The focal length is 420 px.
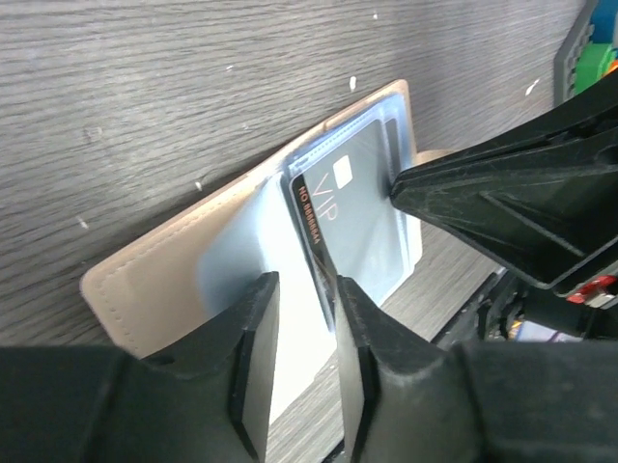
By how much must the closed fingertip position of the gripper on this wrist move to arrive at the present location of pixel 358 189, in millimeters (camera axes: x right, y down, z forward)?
(23, -37, 30)

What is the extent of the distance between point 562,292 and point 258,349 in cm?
15.4

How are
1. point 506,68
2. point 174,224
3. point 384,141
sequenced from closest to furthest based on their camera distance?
point 174,224 → point 384,141 → point 506,68

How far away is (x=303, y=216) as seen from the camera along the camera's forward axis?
0.16 meters

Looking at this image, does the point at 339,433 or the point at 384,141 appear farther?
the point at 384,141

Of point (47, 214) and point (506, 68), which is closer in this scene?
point (47, 214)

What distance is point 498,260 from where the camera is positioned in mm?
180

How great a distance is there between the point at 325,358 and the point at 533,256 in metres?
0.10

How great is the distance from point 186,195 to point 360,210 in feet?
0.27

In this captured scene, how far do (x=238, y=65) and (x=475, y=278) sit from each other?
0.915ft

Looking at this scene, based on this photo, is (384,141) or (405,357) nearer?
(405,357)

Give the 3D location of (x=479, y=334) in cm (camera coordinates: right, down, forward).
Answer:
(15.5, 9.4, 37.6)

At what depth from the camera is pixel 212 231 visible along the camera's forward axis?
0.13 m

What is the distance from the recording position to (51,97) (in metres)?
0.10

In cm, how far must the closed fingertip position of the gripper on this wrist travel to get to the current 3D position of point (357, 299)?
3.7

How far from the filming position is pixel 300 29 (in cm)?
14.3

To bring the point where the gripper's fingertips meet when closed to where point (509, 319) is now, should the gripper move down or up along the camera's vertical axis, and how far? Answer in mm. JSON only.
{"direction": "down", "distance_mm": 67}

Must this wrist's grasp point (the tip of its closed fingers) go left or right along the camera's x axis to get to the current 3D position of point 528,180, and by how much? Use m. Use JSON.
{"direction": "right", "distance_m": 0.085}

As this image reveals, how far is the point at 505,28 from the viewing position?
0.27 m

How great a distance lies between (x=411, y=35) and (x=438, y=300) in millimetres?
178

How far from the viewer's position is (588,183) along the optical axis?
158mm

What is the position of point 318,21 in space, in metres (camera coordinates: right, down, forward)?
(0.003, -0.075, 0.148)

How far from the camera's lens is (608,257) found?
0.16 meters

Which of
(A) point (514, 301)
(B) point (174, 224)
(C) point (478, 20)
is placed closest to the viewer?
(B) point (174, 224)

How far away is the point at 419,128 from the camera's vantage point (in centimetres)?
21.7

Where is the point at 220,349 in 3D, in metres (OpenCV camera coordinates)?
(-0.017, 0.023, 0.080)

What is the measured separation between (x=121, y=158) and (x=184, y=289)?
1.74 inches
